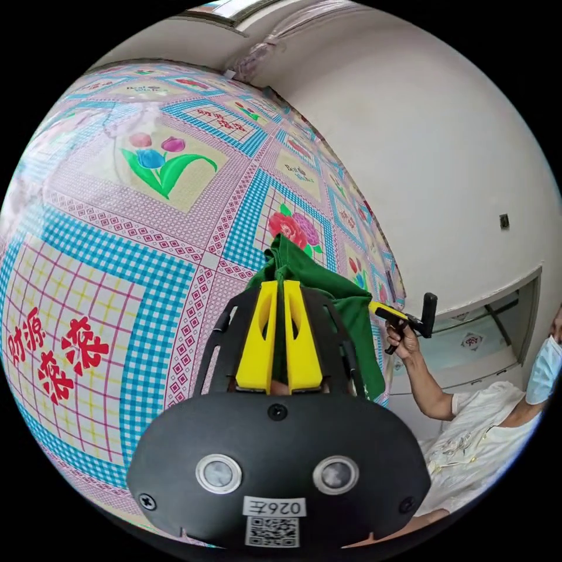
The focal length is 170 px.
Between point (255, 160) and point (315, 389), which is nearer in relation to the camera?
point (315, 389)

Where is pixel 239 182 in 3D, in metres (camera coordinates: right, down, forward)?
(-0.085, -0.195, 0.272)

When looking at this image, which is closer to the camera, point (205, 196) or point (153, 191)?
point (153, 191)

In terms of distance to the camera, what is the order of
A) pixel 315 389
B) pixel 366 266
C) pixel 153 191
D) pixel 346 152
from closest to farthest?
pixel 315 389 < pixel 153 191 < pixel 366 266 < pixel 346 152

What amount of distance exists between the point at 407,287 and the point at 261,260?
1393 millimetres

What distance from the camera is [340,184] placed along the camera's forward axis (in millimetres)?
835

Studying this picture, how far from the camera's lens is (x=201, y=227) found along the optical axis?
7.69 inches

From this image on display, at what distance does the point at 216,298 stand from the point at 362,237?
73.3cm

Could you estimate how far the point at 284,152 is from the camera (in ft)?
1.545

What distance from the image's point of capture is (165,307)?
14.1 cm

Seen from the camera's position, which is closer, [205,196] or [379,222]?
[205,196]

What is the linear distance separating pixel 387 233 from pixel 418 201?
1.138ft

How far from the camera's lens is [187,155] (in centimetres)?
20.3

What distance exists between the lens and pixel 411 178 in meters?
0.757

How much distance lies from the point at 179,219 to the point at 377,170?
125.8 cm

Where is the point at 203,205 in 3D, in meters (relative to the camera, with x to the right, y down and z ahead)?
(-0.117, -0.115, 0.206)

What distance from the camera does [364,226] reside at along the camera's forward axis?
83.7cm

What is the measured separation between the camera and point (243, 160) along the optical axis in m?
0.302

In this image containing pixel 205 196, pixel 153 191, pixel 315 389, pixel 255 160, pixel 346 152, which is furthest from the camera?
pixel 346 152

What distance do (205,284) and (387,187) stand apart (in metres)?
1.268

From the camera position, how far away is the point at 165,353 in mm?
128

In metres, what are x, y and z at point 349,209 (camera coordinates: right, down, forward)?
(0.328, -0.386, 0.747)

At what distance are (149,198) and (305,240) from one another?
0.988 feet
